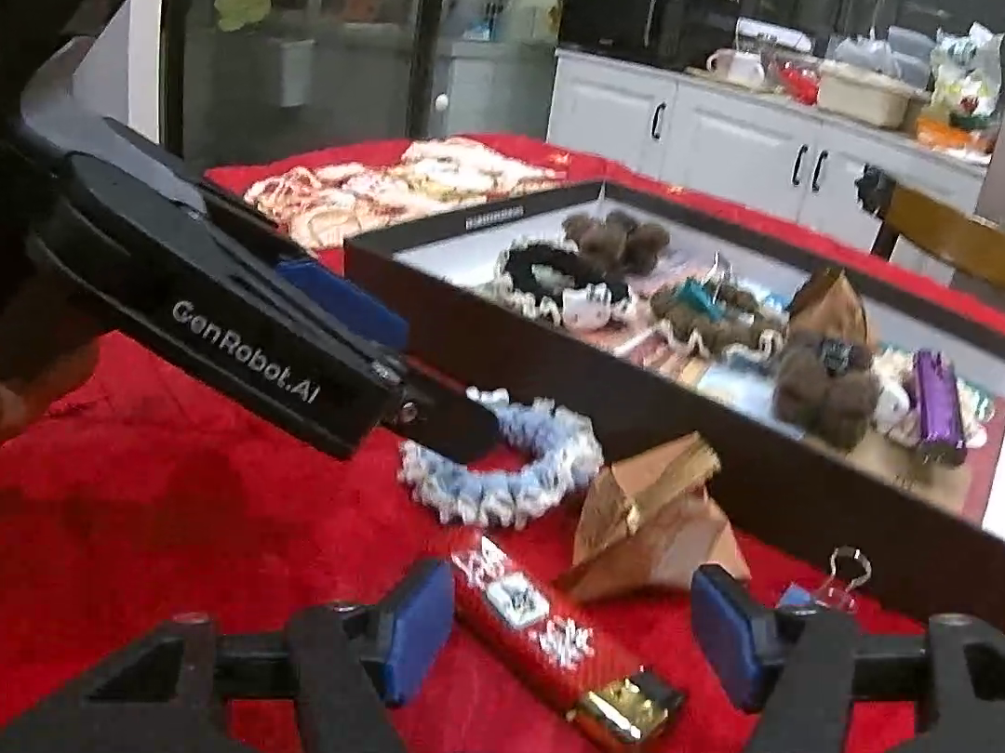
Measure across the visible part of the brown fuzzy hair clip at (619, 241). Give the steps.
Real span ≈ 5.7 cm
Opposite edges: (567, 237), (666, 246)
Span in the image = √((666 - 567)² + (246 - 237)²) = 99 px
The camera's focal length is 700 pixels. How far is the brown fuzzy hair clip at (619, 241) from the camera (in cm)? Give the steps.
Distance = focal length × real span / span in the image = 700 × 5.7 / 99 = 40.3 cm
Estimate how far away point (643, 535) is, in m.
0.183
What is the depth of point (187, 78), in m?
1.289
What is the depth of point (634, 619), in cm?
18.9
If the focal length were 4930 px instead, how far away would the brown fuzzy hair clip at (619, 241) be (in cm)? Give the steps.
Distance = focal length × real span / span in the image = 4930 × 5.7 / 99 = 283.8 cm
